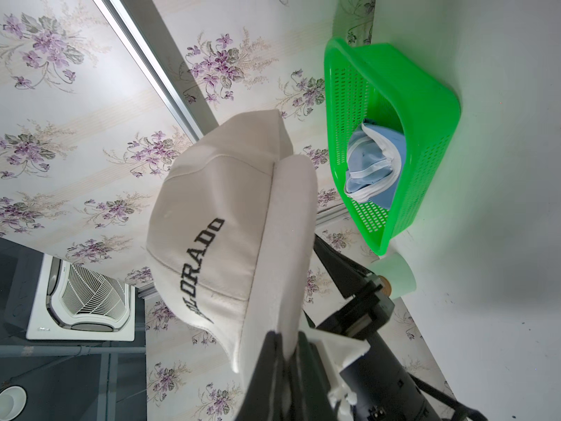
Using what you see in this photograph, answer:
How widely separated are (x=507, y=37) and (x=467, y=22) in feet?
0.163

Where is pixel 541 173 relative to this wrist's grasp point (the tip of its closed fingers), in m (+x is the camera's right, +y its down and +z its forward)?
(0.264, -0.085, 0.142)

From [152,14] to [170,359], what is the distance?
3.129 feet

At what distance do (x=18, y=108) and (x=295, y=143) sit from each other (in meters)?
0.545

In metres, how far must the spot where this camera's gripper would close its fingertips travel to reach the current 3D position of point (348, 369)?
0.126

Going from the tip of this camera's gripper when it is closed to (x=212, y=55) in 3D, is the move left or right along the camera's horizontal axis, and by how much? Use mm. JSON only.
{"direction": "left", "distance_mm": 124}

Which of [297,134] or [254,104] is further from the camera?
[297,134]

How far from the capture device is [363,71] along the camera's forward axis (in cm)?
30.7

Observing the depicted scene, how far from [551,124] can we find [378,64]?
194 mm

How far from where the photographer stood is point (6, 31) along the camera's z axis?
1.063 feet

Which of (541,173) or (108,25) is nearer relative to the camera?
(541,173)

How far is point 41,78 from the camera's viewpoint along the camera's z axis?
1.227ft

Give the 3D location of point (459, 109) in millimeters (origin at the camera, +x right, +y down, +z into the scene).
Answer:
(227, -119, 297)

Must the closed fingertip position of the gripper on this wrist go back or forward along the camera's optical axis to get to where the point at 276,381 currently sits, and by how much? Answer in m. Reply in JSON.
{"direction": "back", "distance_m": 0.023}

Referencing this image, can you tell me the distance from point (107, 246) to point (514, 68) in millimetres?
954

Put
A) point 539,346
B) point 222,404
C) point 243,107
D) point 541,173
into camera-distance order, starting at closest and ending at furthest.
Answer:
point 541,173 < point 539,346 < point 243,107 < point 222,404

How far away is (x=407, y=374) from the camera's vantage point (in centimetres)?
18.6

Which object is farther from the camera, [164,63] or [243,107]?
[243,107]

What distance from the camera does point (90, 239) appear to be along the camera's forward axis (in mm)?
692

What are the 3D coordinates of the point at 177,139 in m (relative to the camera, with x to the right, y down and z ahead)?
(-0.231, -0.150, 0.531)

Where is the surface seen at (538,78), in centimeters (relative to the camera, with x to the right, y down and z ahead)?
(23.4, -11.2, 21.2)

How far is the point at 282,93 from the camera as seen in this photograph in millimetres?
521

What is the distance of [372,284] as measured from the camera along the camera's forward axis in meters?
0.197

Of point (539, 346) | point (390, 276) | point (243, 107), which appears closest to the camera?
point (539, 346)

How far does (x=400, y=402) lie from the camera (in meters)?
0.172

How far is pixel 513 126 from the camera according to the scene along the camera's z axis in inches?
9.72

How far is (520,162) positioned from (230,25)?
0.443 metres
